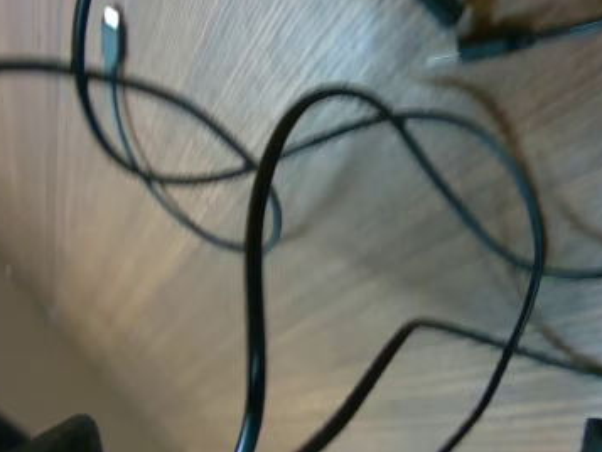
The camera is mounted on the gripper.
The estimated depth of pixel column 27, row 58 from the camera is 15.7 inches.
The distance from pixel column 501, row 292 to pixel column 135, row 258 is 13.2 inches.
The depth of pixel column 526, row 149 is 6.9 inches.
Measured from the camera, pixel column 442, row 368 is 10.7 inches away.
Measured point to point, pixel column 398, row 253 and pixel column 56, row 194 are 15.0 inches apart.
